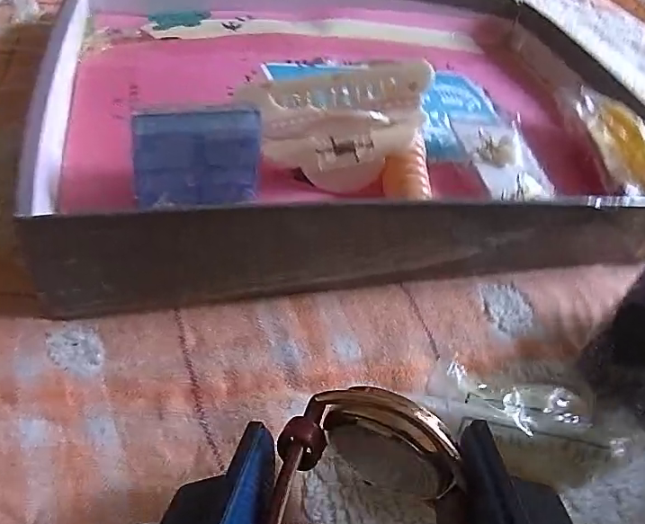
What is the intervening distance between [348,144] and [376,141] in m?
0.011

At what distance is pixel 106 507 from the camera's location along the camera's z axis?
121mm

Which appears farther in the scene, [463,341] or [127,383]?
[463,341]

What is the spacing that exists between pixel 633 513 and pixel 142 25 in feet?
1.086

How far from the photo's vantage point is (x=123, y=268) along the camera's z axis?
0.480 ft

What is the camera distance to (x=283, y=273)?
168 mm

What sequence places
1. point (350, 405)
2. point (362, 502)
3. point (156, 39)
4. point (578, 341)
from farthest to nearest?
point (156, 39) → point (578, 341) → point (362, 502) → point (350, 405)

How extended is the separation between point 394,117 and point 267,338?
0.092 m

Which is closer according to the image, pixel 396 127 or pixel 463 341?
pixel 463 341

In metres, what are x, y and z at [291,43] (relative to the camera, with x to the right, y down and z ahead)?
(-0.019, -0.124, 0.297)

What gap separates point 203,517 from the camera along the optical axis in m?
0.082

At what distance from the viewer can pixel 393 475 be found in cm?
11.3

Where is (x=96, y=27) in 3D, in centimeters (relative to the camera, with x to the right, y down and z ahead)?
(-13.0, -13.5, 27.8)

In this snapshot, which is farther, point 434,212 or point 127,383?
point 434,212

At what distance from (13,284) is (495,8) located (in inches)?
13.94

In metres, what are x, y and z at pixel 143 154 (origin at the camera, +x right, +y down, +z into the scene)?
(-0.057, -0.035, 0.169)

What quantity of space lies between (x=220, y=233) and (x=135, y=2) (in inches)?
8.75

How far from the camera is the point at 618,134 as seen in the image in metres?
0.249

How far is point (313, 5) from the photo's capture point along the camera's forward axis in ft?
1.072

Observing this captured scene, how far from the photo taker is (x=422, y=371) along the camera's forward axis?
168mm

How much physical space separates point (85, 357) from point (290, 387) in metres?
0.060

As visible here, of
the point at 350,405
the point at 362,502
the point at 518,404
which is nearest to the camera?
the point at 350,405

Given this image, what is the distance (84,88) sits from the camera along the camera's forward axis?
233 millimetres
